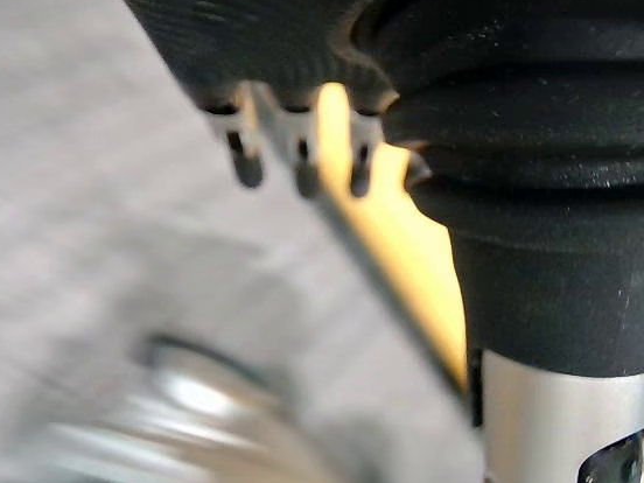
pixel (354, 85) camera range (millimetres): 101
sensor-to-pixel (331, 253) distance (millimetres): 674
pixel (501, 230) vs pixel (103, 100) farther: pixel (103, 100)
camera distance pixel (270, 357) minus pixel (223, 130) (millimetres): 434
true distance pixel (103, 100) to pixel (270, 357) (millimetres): 470
